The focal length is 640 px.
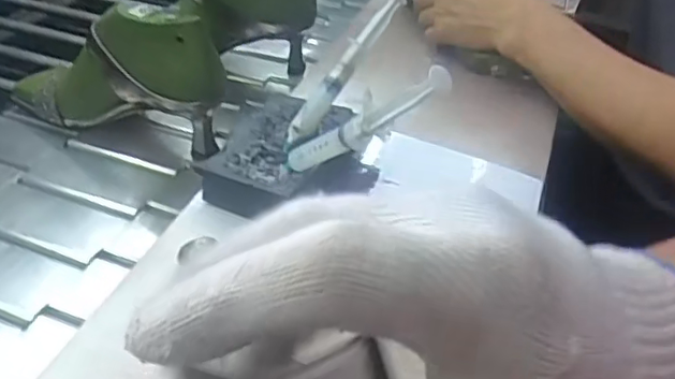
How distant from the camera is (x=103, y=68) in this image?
589 millimetres

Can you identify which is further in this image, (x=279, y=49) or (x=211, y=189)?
(x=279, y=49)

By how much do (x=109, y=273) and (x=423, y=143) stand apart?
0.936 ft

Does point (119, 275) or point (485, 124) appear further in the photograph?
point (485, 124)

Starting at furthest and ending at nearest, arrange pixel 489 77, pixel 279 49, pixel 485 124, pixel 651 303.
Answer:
pixel 279 49 > pixel 489 77 > pixel 485 124 > pixel 651 303

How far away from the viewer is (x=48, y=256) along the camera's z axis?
515mm

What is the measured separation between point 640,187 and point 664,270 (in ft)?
1.14

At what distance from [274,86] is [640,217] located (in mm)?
416

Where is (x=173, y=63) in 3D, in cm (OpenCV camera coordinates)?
(-14.5, -11.1, 56.3)

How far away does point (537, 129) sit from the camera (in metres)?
0.61

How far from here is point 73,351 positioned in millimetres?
391

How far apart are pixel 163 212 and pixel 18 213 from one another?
0.401 feet

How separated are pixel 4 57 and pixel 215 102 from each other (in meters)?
0.38

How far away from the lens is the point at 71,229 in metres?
0.54

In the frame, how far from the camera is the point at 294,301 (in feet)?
0.49

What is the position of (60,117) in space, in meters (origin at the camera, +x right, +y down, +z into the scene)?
(-0.281, -0.073, 0.647)

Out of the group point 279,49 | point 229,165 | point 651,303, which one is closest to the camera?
point 651,303

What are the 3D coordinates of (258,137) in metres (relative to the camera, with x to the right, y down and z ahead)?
(-0.062, -0.041, 0.502)

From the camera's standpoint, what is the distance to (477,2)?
2.088 ft

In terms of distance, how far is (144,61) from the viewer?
22.56 inches

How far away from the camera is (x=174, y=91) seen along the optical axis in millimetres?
573

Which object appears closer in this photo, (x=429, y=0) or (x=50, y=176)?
(x=50, y=176)

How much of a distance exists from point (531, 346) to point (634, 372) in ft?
0.14
